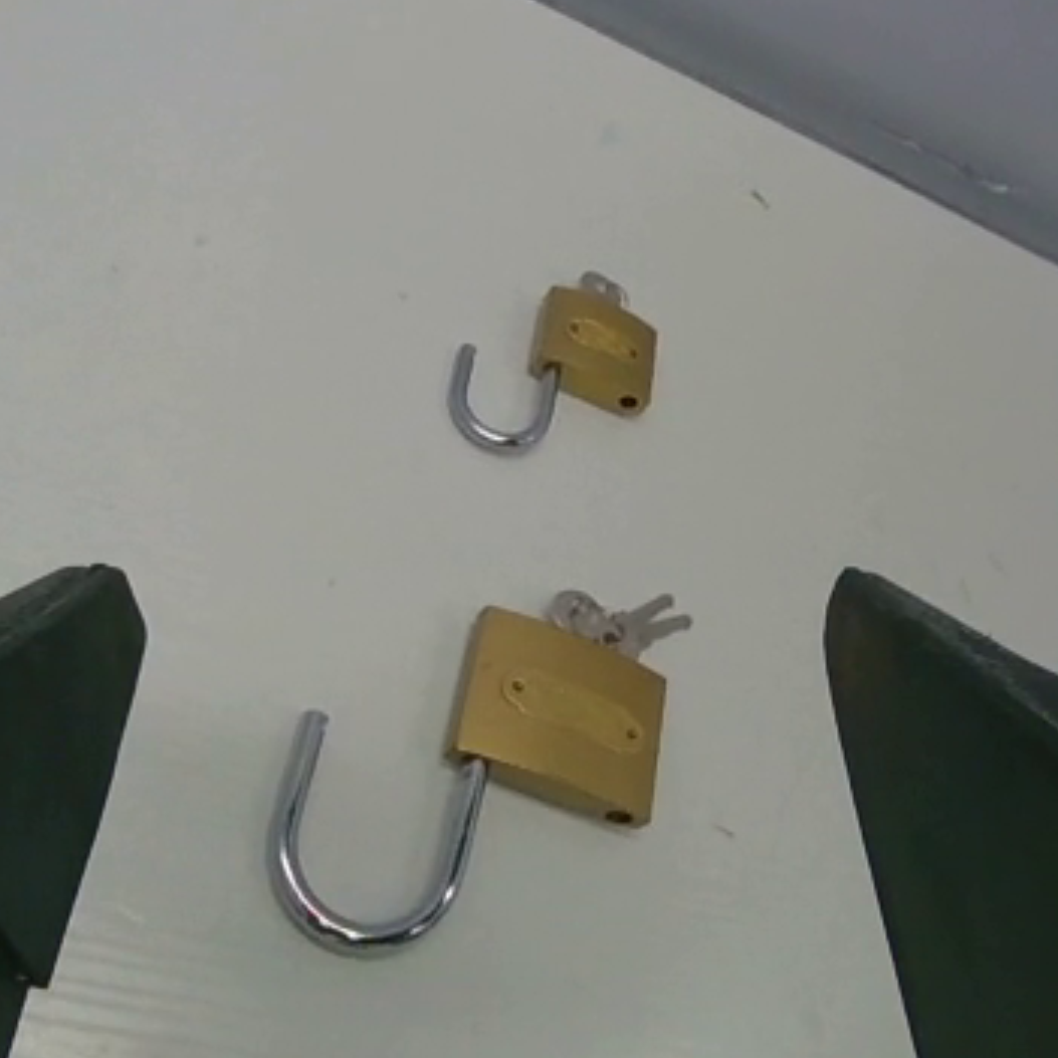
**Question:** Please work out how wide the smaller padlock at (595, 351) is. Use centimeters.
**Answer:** 4.9

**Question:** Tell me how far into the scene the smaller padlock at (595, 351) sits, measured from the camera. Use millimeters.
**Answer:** 454

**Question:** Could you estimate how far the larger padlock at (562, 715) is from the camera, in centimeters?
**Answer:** 35.9

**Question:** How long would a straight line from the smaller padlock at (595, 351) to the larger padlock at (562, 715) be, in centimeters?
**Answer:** 15.3

